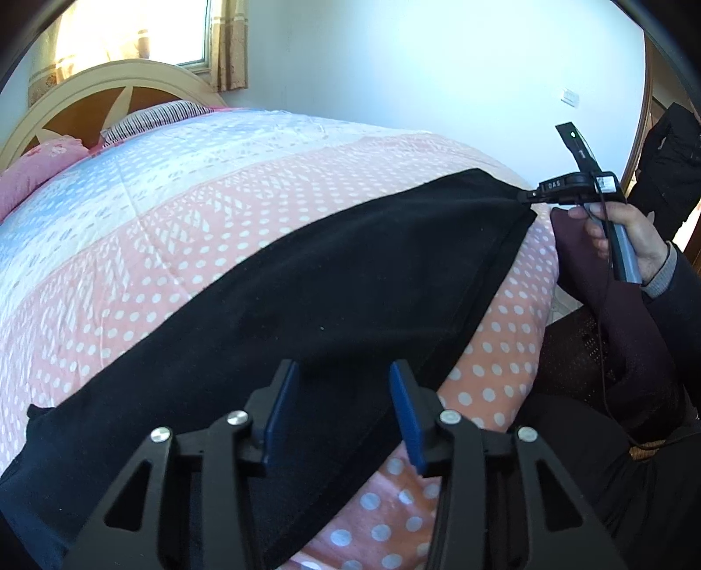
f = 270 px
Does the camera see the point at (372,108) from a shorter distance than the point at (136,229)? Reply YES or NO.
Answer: NO
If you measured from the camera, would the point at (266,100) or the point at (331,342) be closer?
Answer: point at (331,342)
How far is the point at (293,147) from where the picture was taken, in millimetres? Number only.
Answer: 476
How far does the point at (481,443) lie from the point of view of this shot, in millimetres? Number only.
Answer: 61
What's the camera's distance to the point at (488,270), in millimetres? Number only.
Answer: 223
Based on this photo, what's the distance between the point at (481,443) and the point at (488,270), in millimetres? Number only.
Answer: 200
